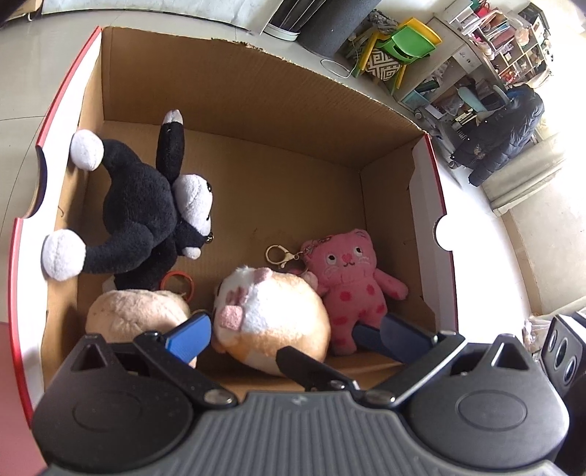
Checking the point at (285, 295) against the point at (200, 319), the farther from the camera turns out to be the point at (285, 295).
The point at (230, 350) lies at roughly 179 mm from the camera.
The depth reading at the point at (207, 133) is 245 mm.
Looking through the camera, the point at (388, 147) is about 293 mm away.
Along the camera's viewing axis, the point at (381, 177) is 319 mm out.
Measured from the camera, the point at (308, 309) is 199 mm away.
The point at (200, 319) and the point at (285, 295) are 79 mm apart.
